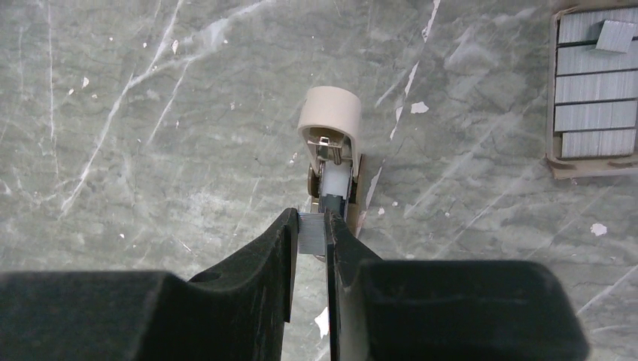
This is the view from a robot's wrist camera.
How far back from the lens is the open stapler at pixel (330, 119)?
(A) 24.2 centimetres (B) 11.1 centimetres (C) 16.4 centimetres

B

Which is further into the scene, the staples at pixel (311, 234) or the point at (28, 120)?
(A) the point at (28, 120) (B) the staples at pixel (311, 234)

A

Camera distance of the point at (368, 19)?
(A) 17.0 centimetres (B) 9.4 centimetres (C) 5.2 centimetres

A

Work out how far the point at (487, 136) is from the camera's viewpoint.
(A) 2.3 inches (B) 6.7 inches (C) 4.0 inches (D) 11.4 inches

B

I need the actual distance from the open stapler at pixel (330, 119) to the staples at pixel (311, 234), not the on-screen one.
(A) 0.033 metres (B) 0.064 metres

B

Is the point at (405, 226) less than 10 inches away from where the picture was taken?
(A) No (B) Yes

B

